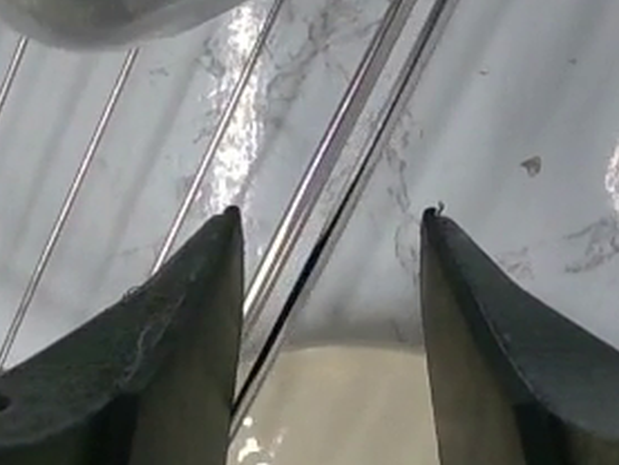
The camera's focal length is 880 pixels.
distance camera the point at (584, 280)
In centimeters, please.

23.3 cm or so.

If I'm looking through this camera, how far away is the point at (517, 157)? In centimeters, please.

22.9 cm from the camera.

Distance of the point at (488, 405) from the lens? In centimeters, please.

Somewhere near 8.3 cm.

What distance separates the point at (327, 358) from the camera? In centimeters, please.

It's about 26.0 cm away.

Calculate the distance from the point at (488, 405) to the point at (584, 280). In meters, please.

0.160 m or so.

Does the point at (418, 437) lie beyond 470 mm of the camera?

No

